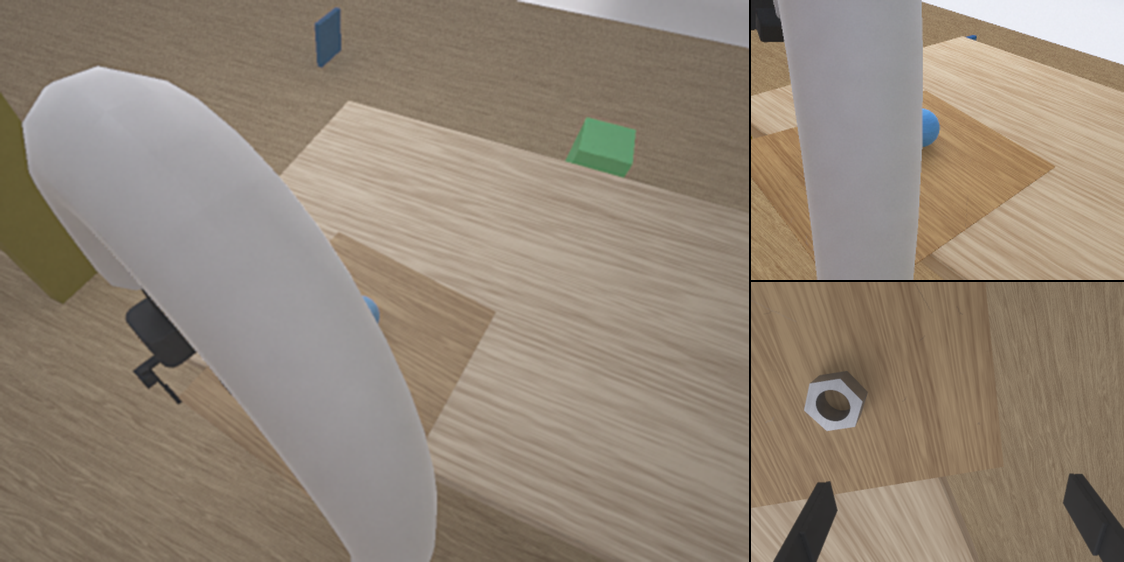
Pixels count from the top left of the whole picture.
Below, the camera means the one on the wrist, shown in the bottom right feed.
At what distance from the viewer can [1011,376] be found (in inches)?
47.38

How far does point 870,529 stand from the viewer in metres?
0.297

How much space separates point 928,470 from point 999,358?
0.987 m

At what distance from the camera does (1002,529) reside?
1581 mm

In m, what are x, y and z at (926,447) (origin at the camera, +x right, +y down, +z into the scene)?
(-0.009, 0.022, 0.253)

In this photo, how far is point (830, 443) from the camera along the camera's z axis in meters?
0.250

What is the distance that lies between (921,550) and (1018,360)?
1.006 meters

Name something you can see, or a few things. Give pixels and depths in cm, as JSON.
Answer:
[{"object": "nut", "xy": [828, 412], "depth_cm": 22.6}]

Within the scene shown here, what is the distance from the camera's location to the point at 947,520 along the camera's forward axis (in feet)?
0.963

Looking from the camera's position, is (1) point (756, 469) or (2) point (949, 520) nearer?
(1) point (756, 469)

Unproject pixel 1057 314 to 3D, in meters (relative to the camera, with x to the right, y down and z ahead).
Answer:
(0.456, -0.409, 1.099)

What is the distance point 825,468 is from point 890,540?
0.106m

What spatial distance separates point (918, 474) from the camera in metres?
0.266

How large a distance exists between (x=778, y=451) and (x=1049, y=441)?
4.186ft

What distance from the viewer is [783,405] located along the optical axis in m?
0.233

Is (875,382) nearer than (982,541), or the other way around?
(875,382)

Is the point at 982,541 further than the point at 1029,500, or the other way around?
the point at 982,541

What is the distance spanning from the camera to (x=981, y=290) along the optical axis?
0.655 ft
